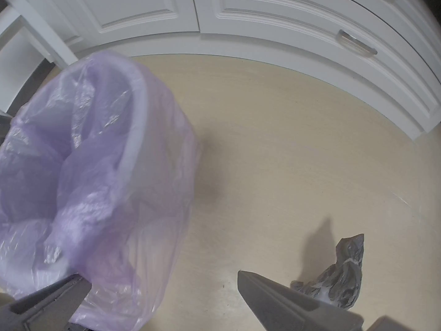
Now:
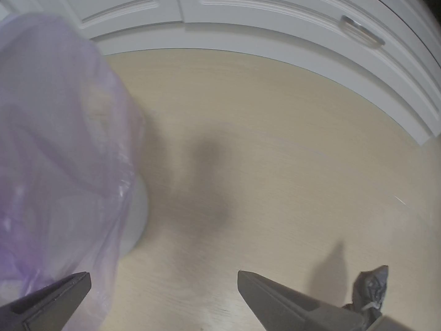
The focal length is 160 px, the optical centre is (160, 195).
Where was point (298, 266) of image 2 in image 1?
[293, 235]
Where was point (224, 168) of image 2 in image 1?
[235, 161]
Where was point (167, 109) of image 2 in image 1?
[186, 112]
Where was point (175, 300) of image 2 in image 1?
[202, 264]
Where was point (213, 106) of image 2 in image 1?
[224, 110]
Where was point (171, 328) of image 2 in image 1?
[200, 287]
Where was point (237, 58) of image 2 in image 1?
[243, 64]
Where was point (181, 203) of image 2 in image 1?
[203, 189]
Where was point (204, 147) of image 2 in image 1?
[219, 145]
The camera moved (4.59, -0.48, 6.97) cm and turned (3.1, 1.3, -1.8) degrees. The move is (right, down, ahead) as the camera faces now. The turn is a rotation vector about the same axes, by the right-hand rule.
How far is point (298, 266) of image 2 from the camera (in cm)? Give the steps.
Same point in image 1: (293, 235)
Lens distortion: too large to triangulate
Depth by eye ≈ 16.5 cm
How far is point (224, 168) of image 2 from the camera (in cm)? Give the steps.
Same point in image 1: (235, 161)
Lens distortion: too large to triangulate
Depth by eye ≈ 23.5 cm
